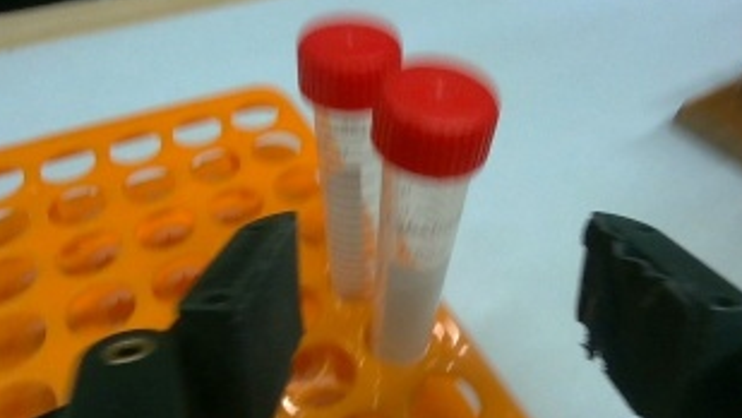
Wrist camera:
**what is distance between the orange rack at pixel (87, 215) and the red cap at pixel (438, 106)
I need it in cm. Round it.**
15cm

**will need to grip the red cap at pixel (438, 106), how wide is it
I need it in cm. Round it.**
2cm

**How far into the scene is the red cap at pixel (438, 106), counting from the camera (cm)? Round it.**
8cm

